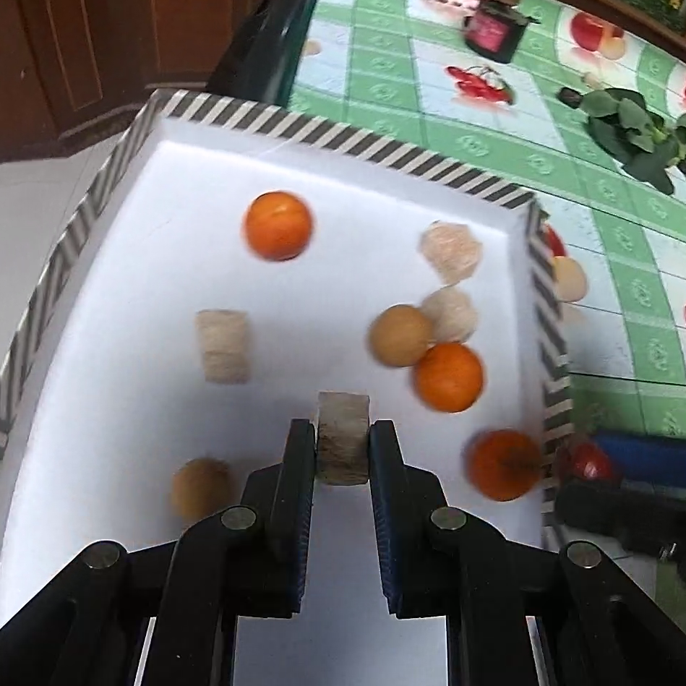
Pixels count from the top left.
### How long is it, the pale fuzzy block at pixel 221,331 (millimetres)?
About 28 millimeters.

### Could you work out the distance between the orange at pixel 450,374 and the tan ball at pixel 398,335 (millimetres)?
Around 28 millimeters.

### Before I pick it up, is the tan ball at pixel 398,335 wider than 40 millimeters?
no

